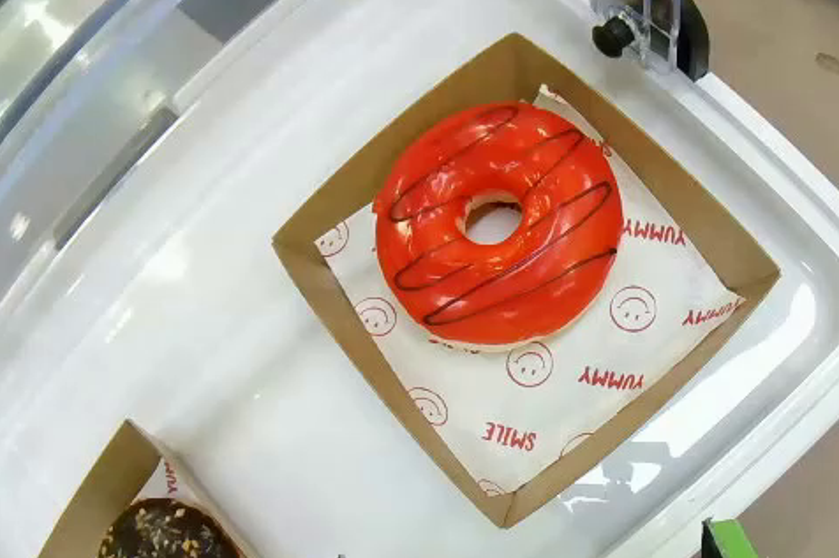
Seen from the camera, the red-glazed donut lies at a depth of 216 mm.
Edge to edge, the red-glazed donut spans 87 mm.
